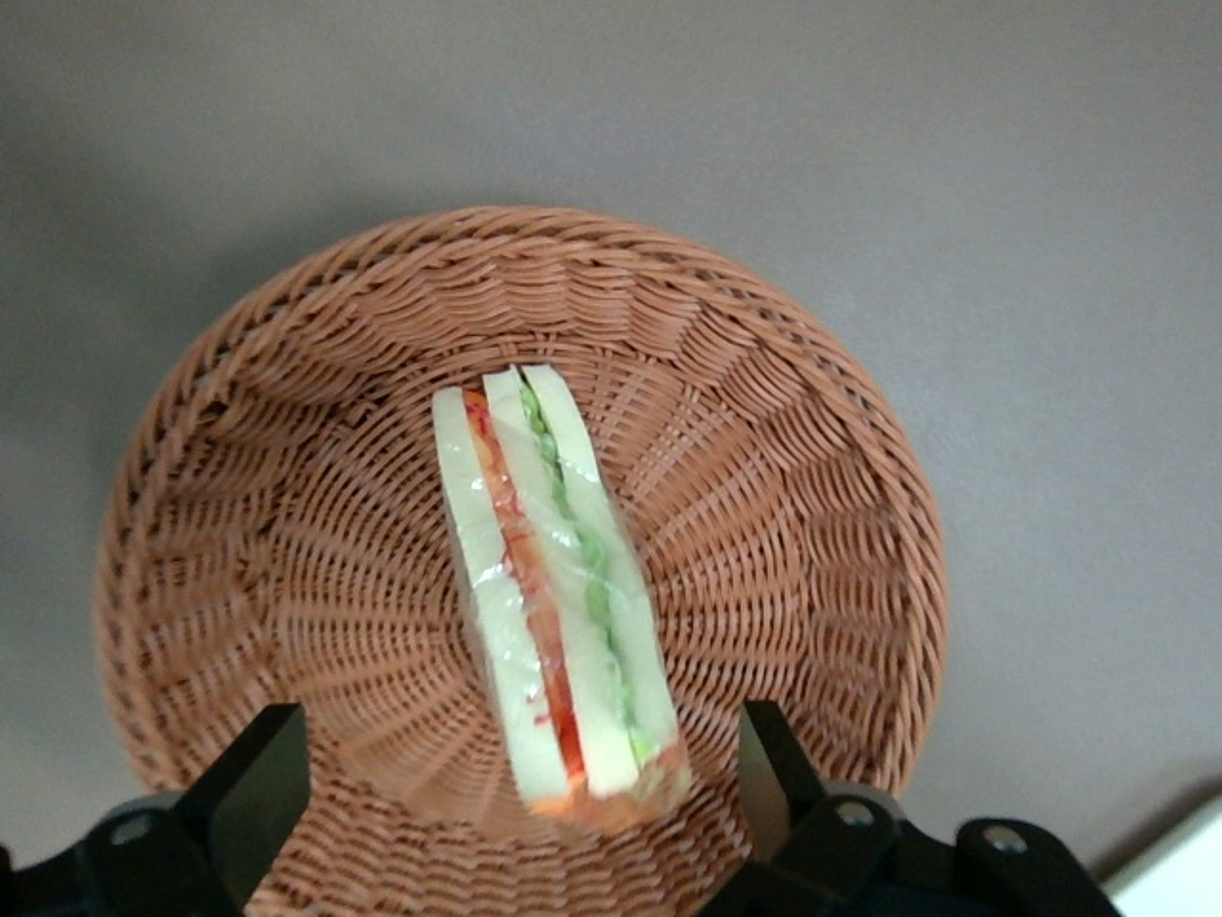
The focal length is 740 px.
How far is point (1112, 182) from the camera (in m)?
0.280
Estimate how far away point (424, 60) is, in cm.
26.5
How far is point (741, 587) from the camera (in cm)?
29.7
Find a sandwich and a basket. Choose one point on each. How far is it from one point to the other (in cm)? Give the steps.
Sandwich: at (548, 572), depth ≈ 22.6 cm
Basket: at (273, 564), depth ≈ 29.6 cm
Offset across the image ≈ 11.7 cm
Depth offset = 29.6 - 22.6 = 7.0 cm
Distance = √(offset across the image² + depth offset²) = √(11.7² + 7.0²) = 13.6 cm
